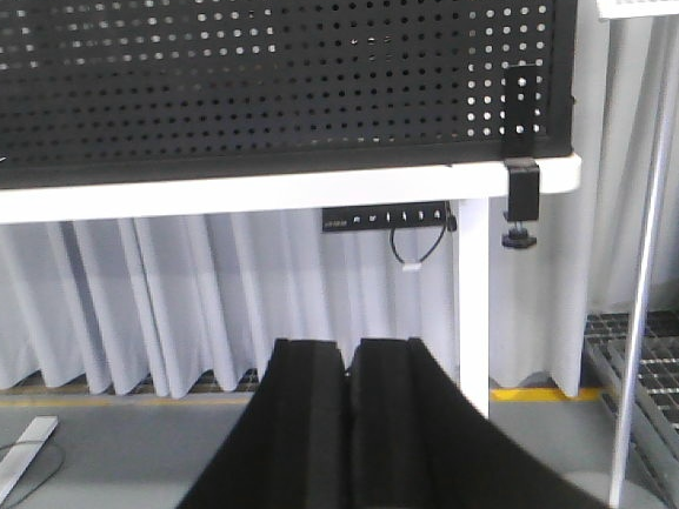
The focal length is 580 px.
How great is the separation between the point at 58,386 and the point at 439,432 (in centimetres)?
182.0

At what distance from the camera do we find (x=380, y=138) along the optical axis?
602mm

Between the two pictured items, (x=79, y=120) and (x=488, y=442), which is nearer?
(x=488, y=442)

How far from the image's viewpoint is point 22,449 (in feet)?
4.884

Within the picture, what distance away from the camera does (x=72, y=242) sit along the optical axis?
1.470 meters

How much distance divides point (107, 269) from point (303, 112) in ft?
3.477

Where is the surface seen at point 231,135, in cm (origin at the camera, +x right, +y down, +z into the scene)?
(-11.4, -12.5, 60.9)

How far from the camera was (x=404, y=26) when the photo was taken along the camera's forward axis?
0.553 m

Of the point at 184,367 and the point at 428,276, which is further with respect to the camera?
the point at 184,367

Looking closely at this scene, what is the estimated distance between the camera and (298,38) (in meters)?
0.562

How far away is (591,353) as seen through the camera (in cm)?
149.3

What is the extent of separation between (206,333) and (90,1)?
1110mm

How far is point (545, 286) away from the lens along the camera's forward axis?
1454mm

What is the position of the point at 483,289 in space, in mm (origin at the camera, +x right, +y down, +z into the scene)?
(224, 55, 910)

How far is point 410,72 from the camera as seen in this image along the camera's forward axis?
57.1 cm

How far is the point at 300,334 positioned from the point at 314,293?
0.116 meters

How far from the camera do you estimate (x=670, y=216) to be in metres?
1.480

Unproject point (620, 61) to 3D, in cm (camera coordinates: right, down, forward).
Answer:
(62.6, -43.0, 128.1)

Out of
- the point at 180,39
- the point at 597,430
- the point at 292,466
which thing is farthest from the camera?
the point at 597,430

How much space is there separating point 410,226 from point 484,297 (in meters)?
0.363

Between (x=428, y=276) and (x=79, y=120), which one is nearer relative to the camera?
(x=79, y=120)

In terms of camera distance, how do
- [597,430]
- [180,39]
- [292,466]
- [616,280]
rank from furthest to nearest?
[616,280], [597,430], [180,39], [292,466]

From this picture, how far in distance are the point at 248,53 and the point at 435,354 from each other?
1.110m
